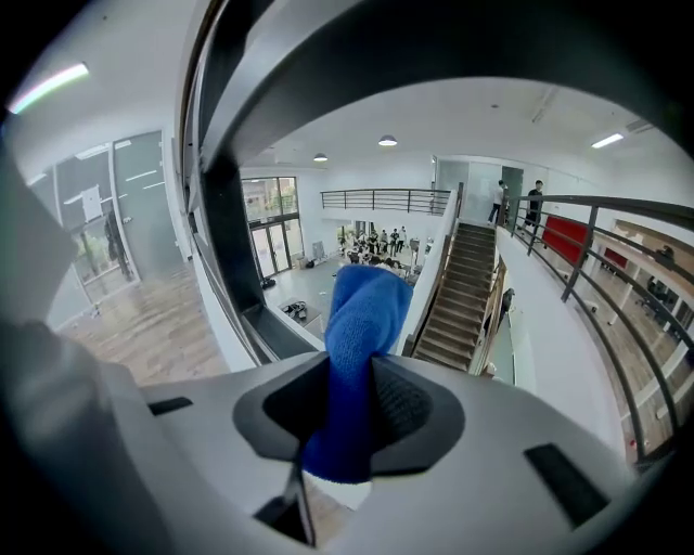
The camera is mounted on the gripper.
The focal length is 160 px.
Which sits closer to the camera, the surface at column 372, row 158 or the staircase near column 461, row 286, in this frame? staircase near column 461, row 286
